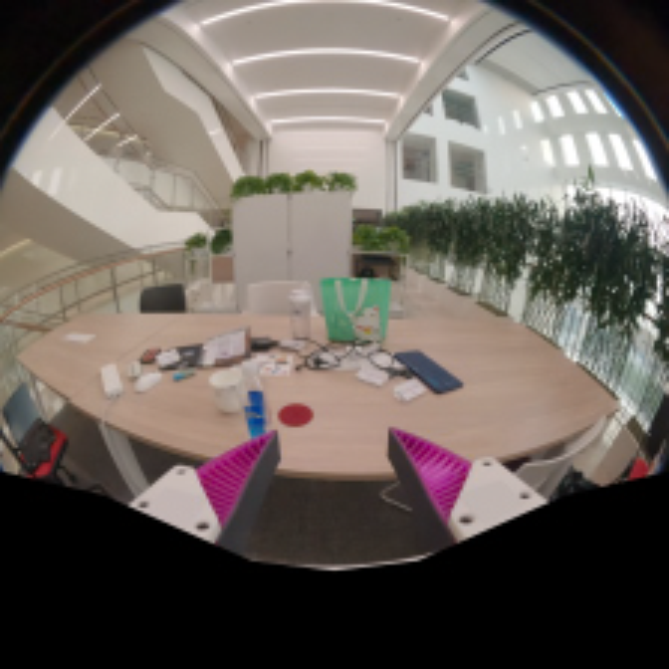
### How far does the spot at column 359, row 422 lie from the point of view of this shot?
The spot at column 359, row 422 sits about 623 millimeters away.

### Looking at this photo, what's the depth of the spot at column 291, row 261?
Estimated at 3108 millimeters.

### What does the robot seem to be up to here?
Possibly tabletop pick-and-place

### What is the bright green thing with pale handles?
It is a green tote or shopping bag.

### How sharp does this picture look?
Rather soft and low resolution

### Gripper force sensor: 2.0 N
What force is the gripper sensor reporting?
2.0 N

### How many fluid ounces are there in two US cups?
Two US cups hold 16 US fluid ounces.

### How much distance separates the camera from the spot at column 350, row 306?
Around 1035 millimeters.

### From the camera, how far is the spot at column 434, row 132?
The camera is 4784 millimeters from the spot at column 434, row 132.

